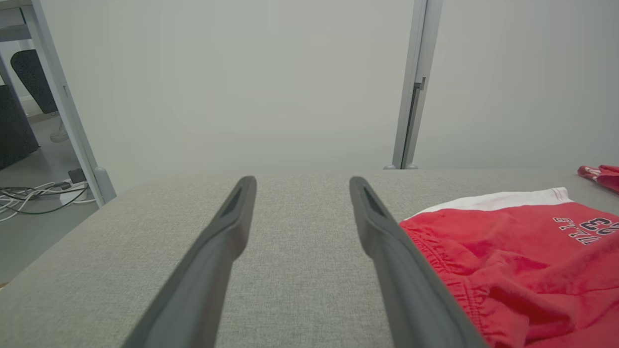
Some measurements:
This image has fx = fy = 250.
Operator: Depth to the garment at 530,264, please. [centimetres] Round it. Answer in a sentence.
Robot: The z-distance from the camera to the garment at 530,264 is 21 cm.
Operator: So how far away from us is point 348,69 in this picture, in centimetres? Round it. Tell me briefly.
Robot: The depth of point 348,69 is 67 cm.
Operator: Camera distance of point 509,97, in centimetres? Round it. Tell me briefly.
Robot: The image puts point 509,97 at a depth of 68 cm.
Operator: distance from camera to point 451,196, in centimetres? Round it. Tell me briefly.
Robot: Point 451,196 appears at a camera distance of 38 cm.
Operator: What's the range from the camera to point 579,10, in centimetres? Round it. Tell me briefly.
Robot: The image puts point 579,10 at a depth of 57 cm.
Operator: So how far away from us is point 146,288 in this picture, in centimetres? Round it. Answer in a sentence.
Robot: Seen from the camera, point 146,288 lies at a depth of 25 cm.
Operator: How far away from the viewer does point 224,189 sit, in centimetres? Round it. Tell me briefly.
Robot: In camera coordinates, point 224,189 has a depth of 43 cm.
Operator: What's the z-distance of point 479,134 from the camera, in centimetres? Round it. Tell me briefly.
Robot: Along the camera's viewing axis, point 479,134 is 74 cm out.
